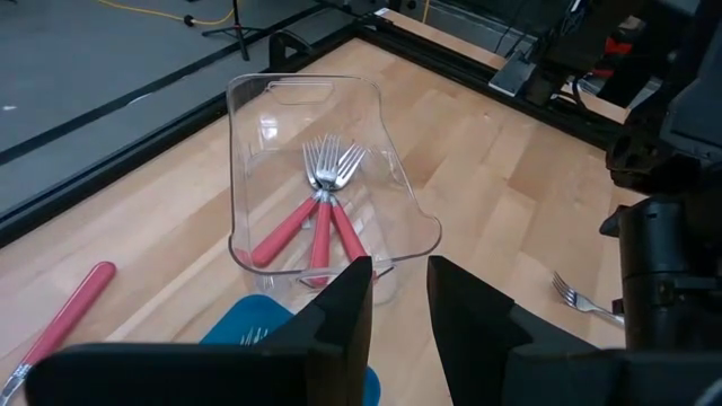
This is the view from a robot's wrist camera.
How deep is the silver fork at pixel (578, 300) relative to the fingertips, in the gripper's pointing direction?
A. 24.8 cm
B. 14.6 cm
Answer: A
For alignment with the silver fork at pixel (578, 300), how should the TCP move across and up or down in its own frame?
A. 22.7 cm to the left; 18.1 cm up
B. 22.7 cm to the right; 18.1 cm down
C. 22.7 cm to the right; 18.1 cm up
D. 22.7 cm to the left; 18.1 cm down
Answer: B
